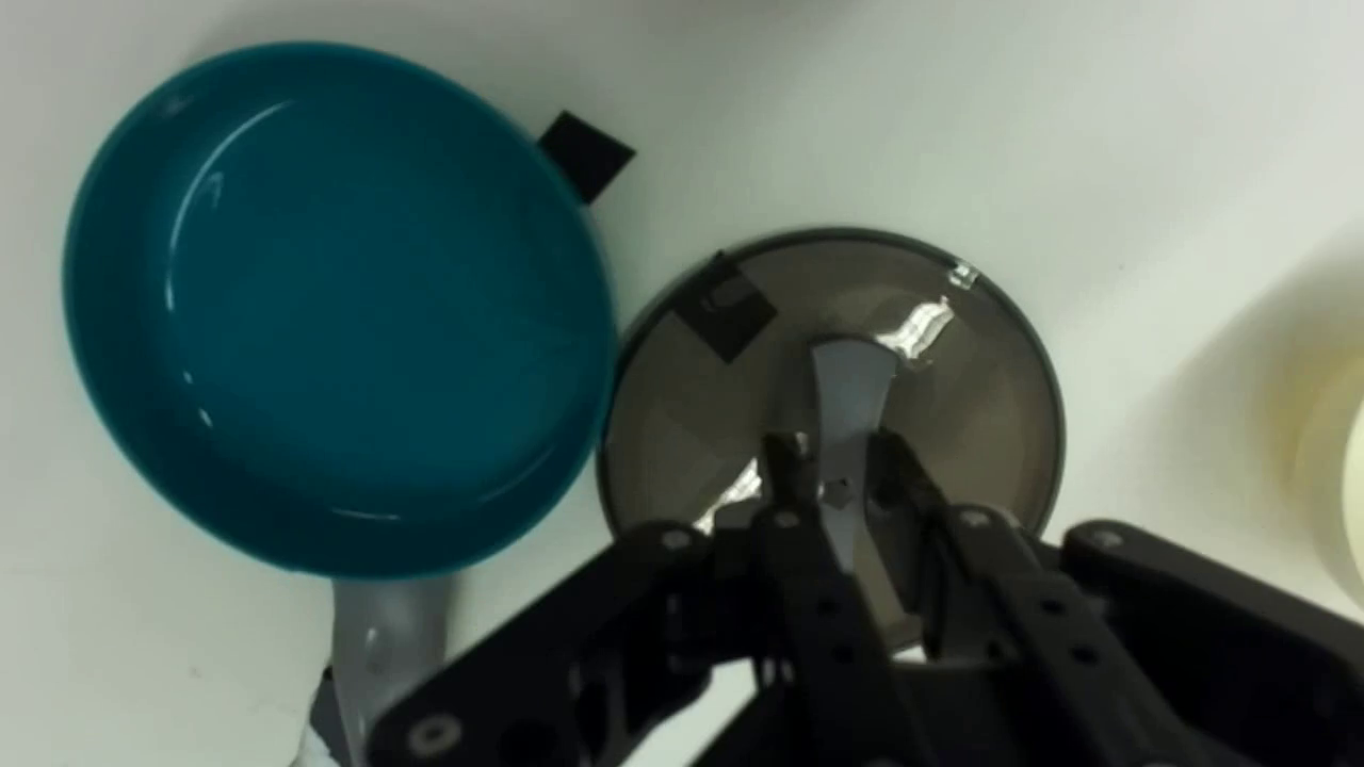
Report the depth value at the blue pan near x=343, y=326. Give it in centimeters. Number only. 18.4
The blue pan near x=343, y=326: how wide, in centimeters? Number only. 12.1
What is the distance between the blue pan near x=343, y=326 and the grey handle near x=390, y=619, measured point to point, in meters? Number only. 0.076
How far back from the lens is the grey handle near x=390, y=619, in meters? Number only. 0.201
